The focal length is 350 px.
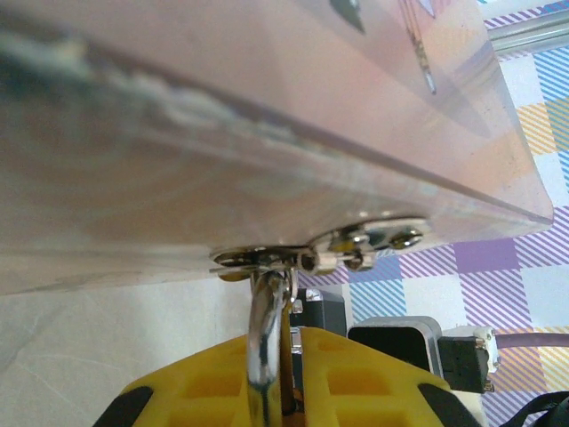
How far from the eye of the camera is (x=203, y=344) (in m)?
0.258

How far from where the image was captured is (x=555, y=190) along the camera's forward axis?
54.4 centimetres

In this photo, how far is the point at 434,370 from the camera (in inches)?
6.26

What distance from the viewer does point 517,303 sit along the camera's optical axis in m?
0.529

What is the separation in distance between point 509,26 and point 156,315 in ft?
2.280

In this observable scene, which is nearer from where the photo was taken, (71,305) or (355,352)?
(355,352)

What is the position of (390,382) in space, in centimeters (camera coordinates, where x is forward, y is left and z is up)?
(6.7, -2.2, -3.3)

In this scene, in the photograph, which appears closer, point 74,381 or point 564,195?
point 74,381

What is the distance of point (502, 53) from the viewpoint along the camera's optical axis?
60.0 cm

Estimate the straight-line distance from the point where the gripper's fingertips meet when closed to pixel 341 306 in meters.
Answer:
0.433

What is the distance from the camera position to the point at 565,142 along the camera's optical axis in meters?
0.553

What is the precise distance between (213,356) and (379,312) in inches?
21.94

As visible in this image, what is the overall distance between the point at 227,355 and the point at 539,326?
24.01 inches

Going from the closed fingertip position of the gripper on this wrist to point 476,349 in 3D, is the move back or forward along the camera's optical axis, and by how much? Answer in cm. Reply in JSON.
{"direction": "forward", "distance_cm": 6.6}

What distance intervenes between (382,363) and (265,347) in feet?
0.089

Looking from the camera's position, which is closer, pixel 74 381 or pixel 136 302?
pixel 74 381

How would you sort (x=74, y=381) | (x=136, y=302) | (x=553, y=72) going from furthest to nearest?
1. (x=553, y=72)
2. (x=136, y=302)
3. (x=74, y=381)

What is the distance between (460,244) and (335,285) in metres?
0.215

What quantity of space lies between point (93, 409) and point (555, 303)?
614mm

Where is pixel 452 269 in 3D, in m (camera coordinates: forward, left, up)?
(0.565, -0.281, -0.089)

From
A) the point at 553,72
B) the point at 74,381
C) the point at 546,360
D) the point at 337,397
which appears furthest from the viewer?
the point at 553,72

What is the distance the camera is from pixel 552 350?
505 millimetres

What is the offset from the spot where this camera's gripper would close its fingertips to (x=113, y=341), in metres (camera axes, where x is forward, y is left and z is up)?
(0.082, 0.085, -0.029)

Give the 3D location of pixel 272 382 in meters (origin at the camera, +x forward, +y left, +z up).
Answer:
(0.060, 0.001, -0.029)

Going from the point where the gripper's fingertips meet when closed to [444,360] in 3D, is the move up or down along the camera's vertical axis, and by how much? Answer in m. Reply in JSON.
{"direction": "down", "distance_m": 0.034}

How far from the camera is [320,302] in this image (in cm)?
37.3

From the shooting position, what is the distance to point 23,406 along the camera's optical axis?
0.424ft
